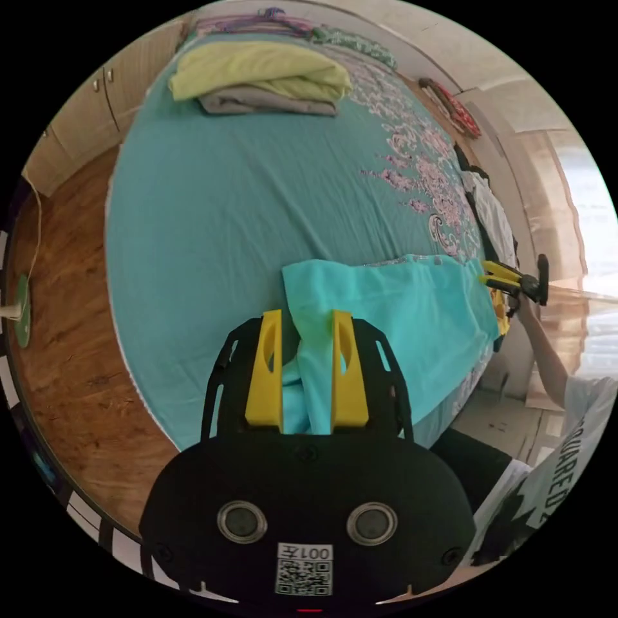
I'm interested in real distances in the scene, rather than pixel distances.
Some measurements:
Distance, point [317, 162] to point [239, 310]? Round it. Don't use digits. nine inches
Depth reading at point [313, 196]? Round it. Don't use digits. eight inches
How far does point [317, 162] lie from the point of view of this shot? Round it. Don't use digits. eight inches
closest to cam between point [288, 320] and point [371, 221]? point [288, 320]
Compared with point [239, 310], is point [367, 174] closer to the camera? no
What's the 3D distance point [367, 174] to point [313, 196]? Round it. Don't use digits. five inches
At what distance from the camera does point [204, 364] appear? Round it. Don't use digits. six inches
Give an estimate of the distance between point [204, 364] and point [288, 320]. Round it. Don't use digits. four inches
